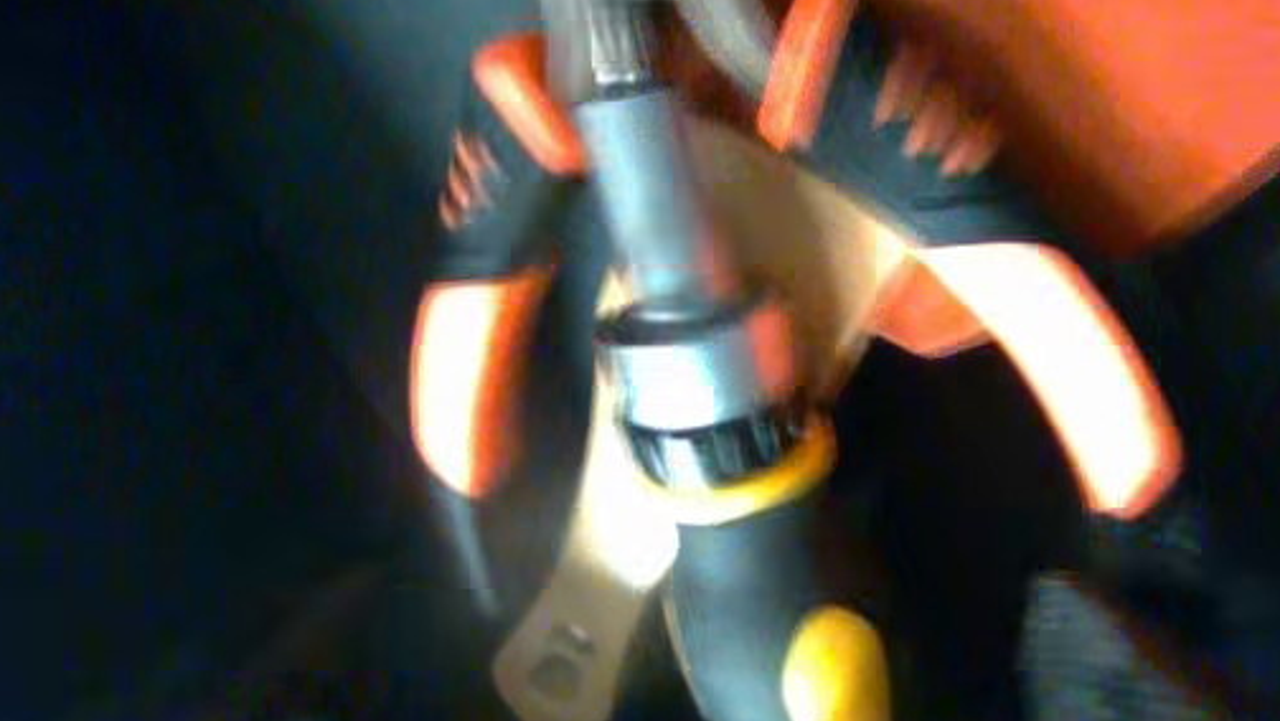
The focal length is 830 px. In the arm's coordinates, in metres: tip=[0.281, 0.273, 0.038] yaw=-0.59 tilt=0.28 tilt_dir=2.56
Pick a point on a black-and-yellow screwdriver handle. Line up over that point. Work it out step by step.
Black-and-yellow screwdriver handle: pixel (753, 595)
Spot straight below the gripper: (722, 570)
Offset right in the picture ~ 0.004 m
Offset up in the picture ~ -0.003 m
Picture right, in the arm's axes = (cos(yaw), sin(yaw)) = (cos(-0.59), sin(-0.59)) = (0.831, -0.556)
Picture up, in the arm's axes = (-sin(yaw), cos(yaw)) = (0.556, 0.831)
Move = offset right * picture right + offset up * picture up = 0.004 * (0.831, -0.556) + (-0.003) * (0.556, 0.831) = (0.002, -0.005) m
Goal = tip + move = (0.281, 0.273) + (0.002, -0.005) = (0.283, 0.268) m
Distance to move = sqrt(0.002**2 + (-0.005)**2) = 0.005 m
Already lined up (within 0.02 m)? 0.005 < 0.02, so yes
